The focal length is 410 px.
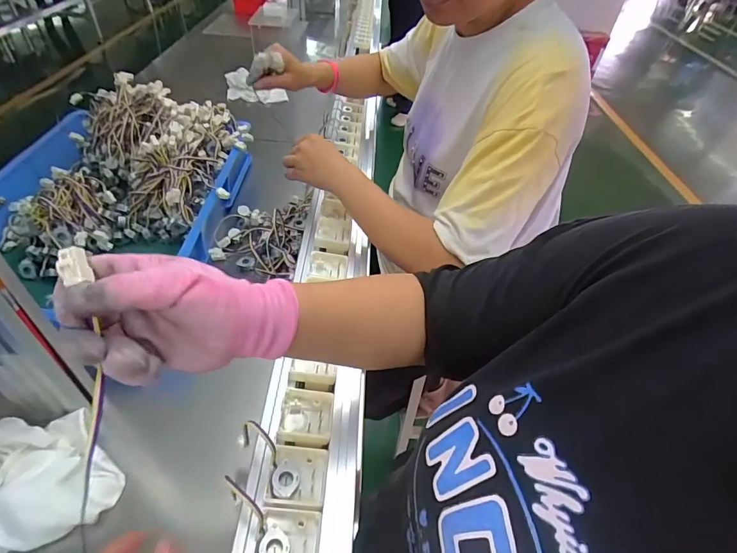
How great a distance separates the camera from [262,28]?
1.534 m

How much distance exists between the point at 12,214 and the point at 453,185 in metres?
0.795

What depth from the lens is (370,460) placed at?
4.263ft

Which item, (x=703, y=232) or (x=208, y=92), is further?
(x=208, y=92)

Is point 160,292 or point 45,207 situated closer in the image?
point 160,292

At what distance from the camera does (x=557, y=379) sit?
8.86 inches

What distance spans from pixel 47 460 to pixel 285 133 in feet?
3.796

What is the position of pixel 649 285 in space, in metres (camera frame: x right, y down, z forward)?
(0.142, 0.005, 0.210)

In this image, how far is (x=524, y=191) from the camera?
0.509 meters

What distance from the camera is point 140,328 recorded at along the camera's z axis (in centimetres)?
25.9

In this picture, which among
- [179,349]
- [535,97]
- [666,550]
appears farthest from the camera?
[535,97]

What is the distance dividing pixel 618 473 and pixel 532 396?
53 millimetres

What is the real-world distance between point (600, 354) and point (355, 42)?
1407mm

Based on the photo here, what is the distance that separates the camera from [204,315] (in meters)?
0.262

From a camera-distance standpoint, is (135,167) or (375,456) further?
(375,456)

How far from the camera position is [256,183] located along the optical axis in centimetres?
122.3

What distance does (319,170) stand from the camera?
63.8cm

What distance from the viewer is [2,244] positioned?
2.464 ft

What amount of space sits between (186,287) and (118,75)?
0.876 meters

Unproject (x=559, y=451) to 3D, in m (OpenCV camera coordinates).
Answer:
(0.097, 0.089, 0.211)

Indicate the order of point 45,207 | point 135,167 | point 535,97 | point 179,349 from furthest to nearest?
point 135,167 > point 45,207 > point 535,97 > point 179,349

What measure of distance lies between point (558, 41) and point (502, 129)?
122 mm

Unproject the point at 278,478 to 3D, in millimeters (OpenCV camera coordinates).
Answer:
(-82, 185, 380)
